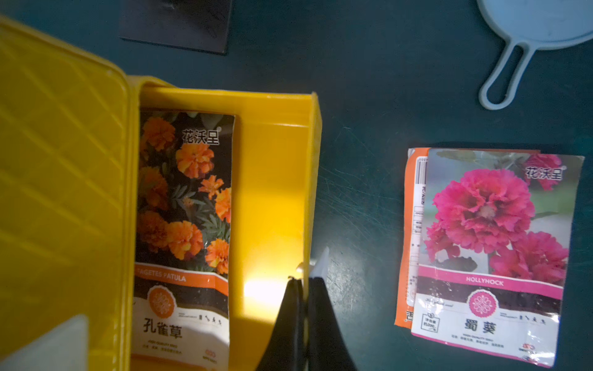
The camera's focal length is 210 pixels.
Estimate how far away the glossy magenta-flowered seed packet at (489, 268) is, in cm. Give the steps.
Physical size: about 17.5 cm
Opposite edges: (478, 351), (506, 152)
Size in pixels = sqrt((506 - 478)^2 + (351 - 152)^2) = 201 px
Distance from the camera = focal length * physical size / size in pixels = 210 * 17.5 / 201 = 18.3 cm
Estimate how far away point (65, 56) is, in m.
0.098
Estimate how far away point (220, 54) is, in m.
0.235
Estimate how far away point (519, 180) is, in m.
0.181
